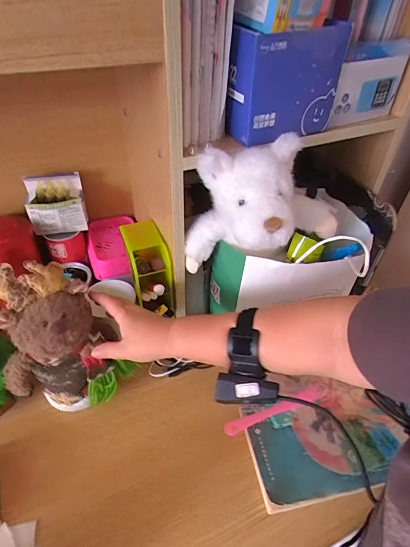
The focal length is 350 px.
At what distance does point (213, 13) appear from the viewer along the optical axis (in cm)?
34.5

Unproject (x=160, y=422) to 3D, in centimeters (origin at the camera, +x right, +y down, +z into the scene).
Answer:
(-6.7, 22.2, 51.6)

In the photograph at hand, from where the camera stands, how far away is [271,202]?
1.244ft

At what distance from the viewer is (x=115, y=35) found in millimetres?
301

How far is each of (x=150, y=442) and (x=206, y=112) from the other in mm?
446

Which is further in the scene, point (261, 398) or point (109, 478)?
point (109, 478)

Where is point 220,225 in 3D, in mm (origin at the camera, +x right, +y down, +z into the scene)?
(21, -64, 463)

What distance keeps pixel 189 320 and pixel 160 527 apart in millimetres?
256

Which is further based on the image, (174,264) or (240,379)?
(174,264)

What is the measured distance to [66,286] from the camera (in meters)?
0.443

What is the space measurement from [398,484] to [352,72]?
433 millimetres

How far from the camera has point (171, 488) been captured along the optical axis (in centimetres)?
45.4

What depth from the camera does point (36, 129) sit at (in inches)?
21.69

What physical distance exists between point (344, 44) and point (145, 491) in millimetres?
587

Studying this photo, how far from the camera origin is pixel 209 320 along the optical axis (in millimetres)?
410

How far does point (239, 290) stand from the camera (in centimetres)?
49.8

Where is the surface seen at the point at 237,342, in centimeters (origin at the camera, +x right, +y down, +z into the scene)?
(3.6, 7.7, 38.7)

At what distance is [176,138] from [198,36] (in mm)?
100

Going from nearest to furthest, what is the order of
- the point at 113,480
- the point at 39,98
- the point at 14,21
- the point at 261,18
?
1. the point at 14,21
2. the point at 261,18
3. the point at 113,480
4. the point at 39,98

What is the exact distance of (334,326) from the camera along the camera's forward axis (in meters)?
0.357

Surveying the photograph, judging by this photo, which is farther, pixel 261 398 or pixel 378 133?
pixel 378 133

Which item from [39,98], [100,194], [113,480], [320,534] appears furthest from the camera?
[100,194]

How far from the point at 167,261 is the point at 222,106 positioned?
219mm
